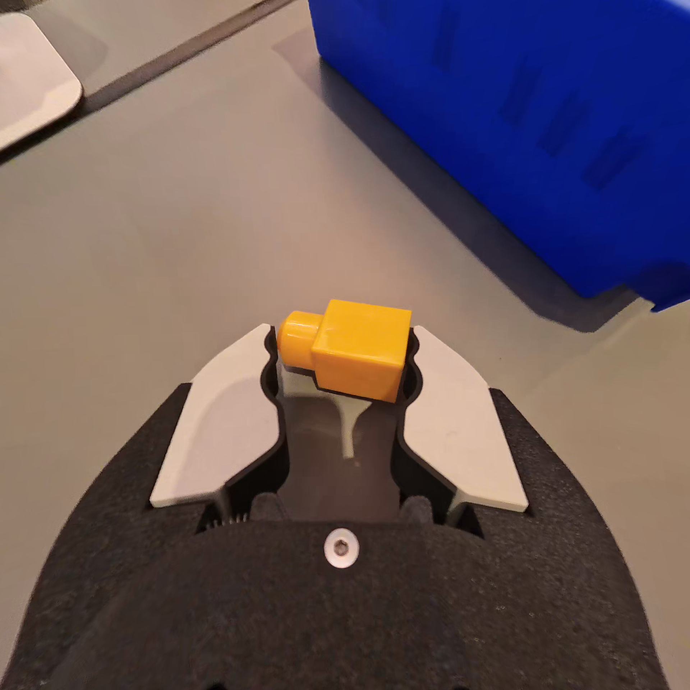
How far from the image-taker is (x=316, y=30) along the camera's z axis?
0.209m

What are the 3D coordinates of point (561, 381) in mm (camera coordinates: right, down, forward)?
(110, 19, 147)

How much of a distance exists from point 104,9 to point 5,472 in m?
0.392

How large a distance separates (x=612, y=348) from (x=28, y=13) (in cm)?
54.8

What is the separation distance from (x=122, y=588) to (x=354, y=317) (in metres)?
0.099

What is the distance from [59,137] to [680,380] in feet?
1.405

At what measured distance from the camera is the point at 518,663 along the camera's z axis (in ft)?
0.126

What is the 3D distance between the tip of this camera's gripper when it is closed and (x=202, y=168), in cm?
16.3

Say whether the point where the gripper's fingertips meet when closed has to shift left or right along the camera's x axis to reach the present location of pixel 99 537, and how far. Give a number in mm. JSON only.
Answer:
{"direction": "left", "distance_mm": 44}

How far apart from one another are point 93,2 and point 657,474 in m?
0.550

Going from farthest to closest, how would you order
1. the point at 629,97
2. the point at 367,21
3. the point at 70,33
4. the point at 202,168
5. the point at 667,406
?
the point at 70,33, the point at 202,168, the point at 367,21, the point at 667,406, the point at 629,97

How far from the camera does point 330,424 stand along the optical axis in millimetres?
148

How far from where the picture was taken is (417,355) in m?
0.106

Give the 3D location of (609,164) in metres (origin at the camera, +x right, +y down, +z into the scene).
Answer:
(0.098, -0.067, 0.108)

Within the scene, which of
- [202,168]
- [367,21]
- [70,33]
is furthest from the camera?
[70,33]

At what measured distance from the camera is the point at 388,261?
0.173 m

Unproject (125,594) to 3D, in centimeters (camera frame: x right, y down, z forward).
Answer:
(-3.3, 3.8, 4.4)

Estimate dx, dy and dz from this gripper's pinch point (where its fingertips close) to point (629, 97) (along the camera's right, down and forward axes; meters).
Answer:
(0.090, -0.070, -0.053)

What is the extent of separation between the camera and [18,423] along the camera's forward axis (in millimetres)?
157

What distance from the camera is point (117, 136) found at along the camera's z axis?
0.711 ft

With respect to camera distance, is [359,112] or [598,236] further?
[359,112]

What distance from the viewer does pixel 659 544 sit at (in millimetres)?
125

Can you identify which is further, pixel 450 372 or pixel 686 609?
pixel 686 609

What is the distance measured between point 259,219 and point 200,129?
9.7cm

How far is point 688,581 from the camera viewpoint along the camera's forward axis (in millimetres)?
120

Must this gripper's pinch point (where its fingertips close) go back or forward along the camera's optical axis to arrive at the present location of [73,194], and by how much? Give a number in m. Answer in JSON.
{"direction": "forward", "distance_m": 0.058}

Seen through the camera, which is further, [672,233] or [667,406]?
[667,406]
